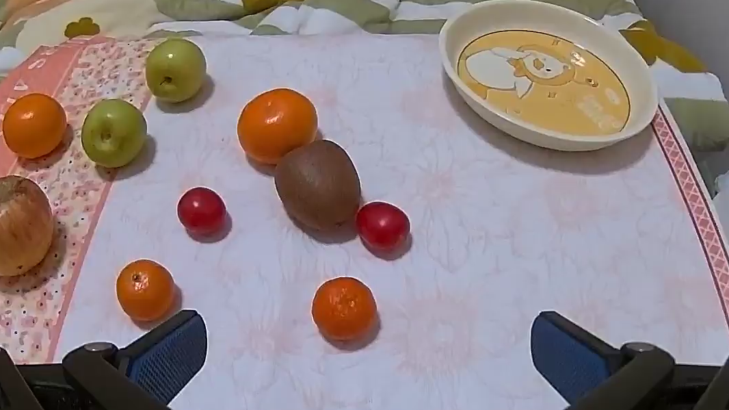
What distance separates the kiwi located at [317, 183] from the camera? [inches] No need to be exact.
roughly 13 inches

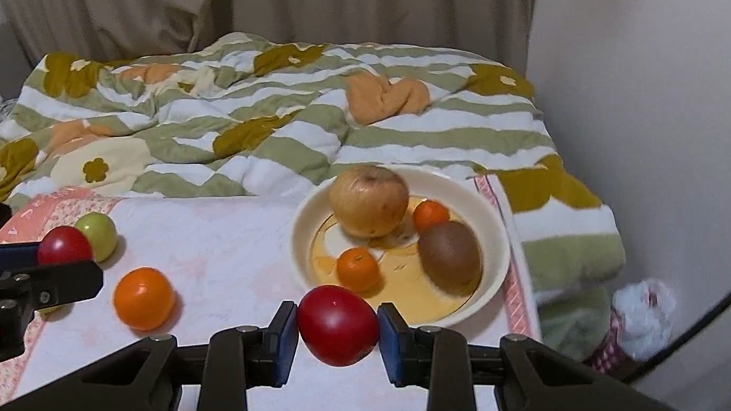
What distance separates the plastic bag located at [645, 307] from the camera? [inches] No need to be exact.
roughly 22 inches

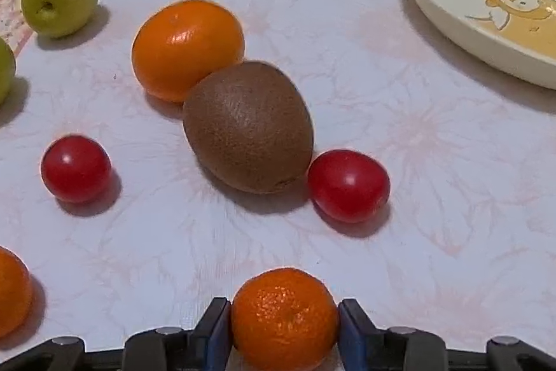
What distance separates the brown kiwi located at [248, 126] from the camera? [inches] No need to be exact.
roughly 7 inches

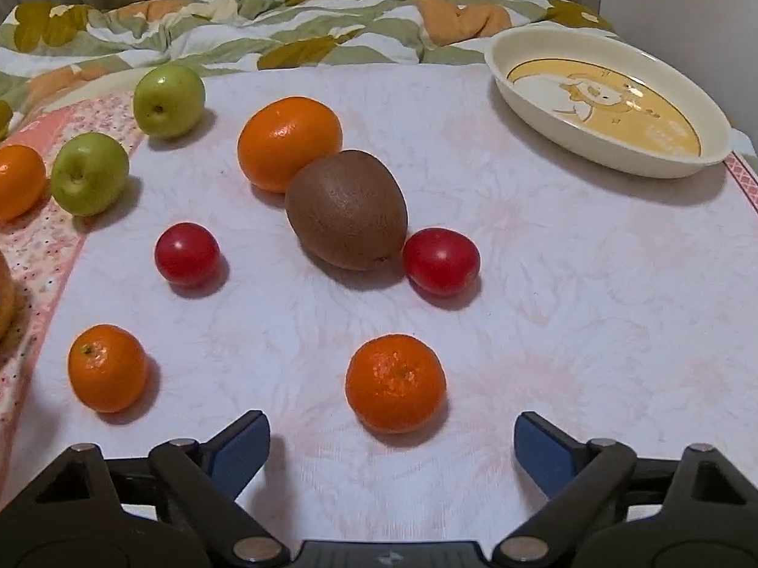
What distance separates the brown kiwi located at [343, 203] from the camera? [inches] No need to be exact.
roughly 8 inches

